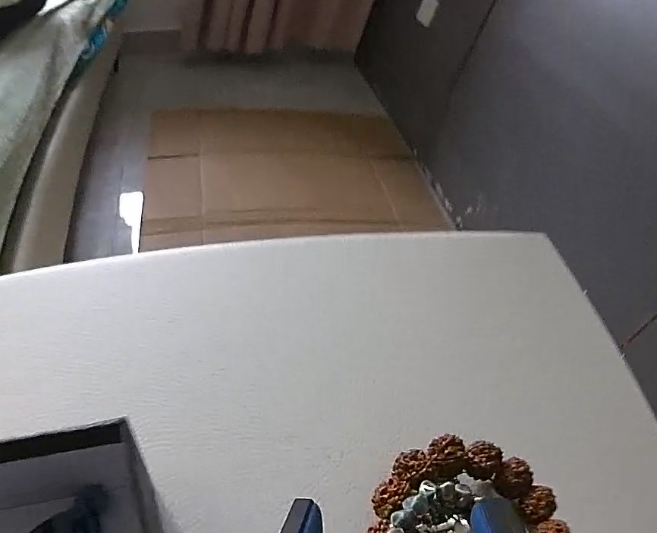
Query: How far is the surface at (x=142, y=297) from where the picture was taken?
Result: 0.227 m.
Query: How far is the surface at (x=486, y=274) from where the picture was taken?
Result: 0.289 m.
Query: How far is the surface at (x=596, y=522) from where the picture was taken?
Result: 0.181 m.
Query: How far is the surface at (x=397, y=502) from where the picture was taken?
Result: 0.161 m.
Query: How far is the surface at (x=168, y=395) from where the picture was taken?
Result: 0.194 m.
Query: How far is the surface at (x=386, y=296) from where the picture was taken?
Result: 0.258 m.
